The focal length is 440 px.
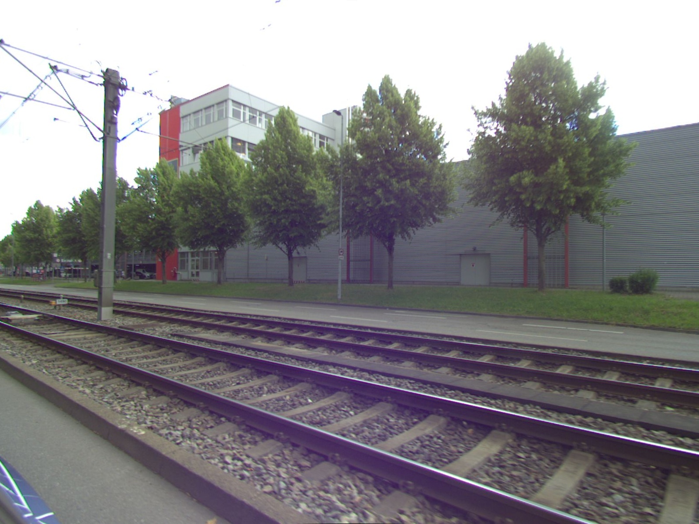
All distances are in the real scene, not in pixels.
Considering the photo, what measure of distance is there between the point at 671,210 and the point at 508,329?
59.3 feet

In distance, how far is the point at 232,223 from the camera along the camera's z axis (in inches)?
1486

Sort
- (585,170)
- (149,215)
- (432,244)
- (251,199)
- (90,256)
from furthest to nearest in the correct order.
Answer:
(90,256) → (149,215) → (432,244) → (251,199) → (585,170)

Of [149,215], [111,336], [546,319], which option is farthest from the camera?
[149,215]

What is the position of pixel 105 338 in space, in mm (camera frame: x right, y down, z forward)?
(-5658, 1718, 10210)

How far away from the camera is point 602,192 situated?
18577 mm

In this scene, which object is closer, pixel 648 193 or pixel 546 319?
pixel 546 319

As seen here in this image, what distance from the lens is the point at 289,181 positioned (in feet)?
105

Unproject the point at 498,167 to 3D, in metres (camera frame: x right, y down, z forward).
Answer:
(7.12, -4.38, 20.64)

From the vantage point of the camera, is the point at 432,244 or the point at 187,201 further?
the point at 187,201

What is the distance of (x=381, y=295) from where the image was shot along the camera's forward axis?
25743 mm

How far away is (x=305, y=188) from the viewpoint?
32.1 metres

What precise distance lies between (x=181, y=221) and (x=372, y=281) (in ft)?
56.3

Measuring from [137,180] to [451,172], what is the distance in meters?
31.6

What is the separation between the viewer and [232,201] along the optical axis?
3719 cm

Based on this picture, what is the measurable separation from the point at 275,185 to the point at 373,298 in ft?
38.1

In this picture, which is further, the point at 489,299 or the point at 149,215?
the point at 149,215

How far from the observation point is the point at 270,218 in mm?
31218

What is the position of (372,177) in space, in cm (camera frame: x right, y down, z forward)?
(137, -482, 2544)

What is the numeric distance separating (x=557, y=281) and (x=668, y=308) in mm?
12784

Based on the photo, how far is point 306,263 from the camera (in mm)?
41759

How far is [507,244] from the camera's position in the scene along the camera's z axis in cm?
2970

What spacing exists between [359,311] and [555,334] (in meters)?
10.5
